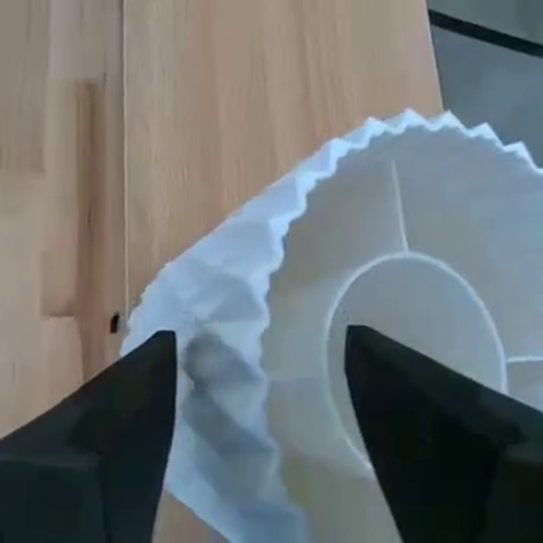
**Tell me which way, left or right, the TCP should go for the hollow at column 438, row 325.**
right

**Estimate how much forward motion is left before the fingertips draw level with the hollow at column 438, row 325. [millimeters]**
58

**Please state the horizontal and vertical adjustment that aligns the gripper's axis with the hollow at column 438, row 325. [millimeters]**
right by 66 / down by 22

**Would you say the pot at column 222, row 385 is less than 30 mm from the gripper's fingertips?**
Yes

